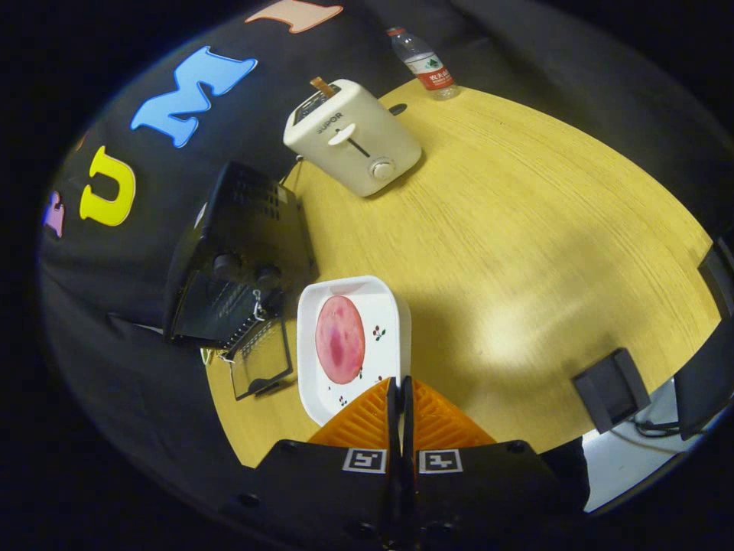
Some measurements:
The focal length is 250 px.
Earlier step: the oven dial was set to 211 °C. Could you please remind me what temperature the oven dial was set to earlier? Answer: 211 °C
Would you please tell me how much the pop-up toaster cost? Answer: I'm sorry, but the photo can't show what the toaster cost.
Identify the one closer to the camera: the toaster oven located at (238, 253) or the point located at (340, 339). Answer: point located at (340, 339)
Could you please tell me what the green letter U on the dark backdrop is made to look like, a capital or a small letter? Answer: The U is yellow, not green; it looks like a capital.
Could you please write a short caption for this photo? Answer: A gripper reaches towards a white dish holding a pinkish oval item on a wooden table with kitchen appliances.
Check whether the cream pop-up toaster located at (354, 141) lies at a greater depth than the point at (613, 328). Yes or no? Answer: Yes
